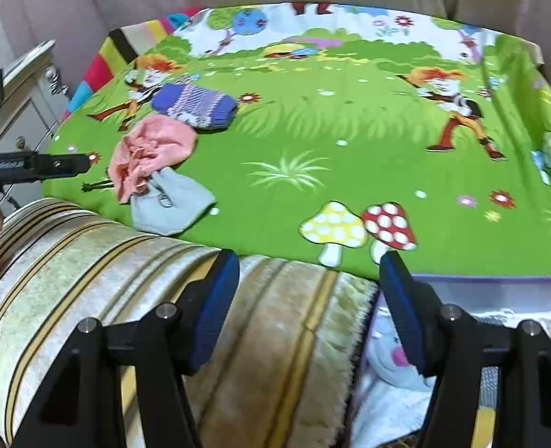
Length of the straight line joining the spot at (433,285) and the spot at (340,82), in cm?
35.9cm
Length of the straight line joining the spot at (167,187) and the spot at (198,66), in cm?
38.5cm
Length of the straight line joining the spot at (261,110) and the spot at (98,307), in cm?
34.9cm
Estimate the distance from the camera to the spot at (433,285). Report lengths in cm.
23.4cm
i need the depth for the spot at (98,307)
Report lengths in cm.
17.5cm
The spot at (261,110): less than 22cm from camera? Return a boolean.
False
